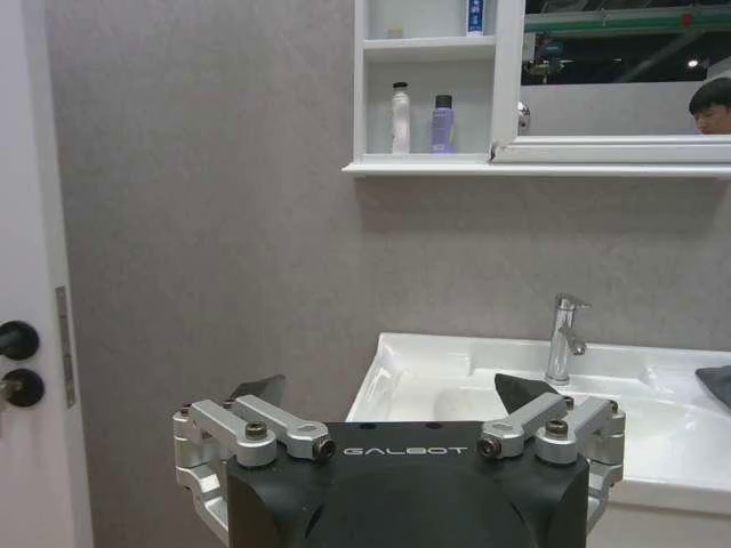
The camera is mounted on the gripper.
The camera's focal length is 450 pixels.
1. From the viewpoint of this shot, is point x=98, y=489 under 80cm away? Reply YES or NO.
NO
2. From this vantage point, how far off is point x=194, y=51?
104.0cm
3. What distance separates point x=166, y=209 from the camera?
111.4cm
